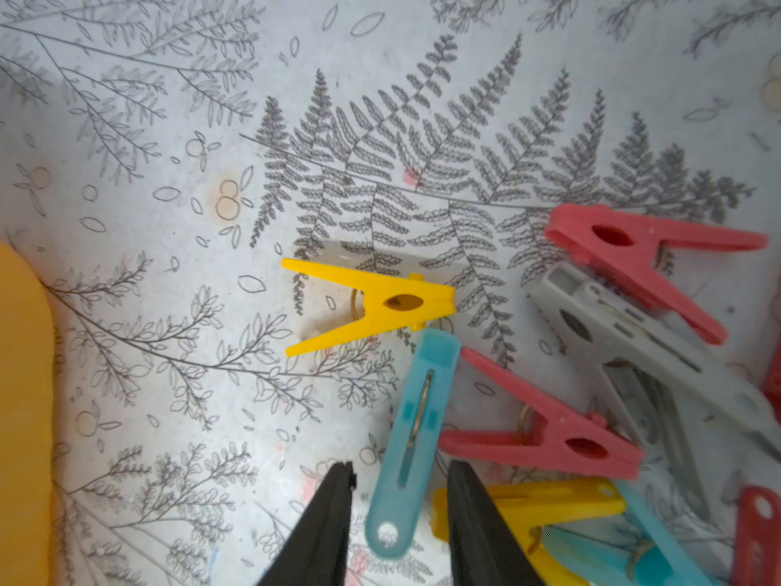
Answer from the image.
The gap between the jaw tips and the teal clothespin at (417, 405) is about 0.020 meters.
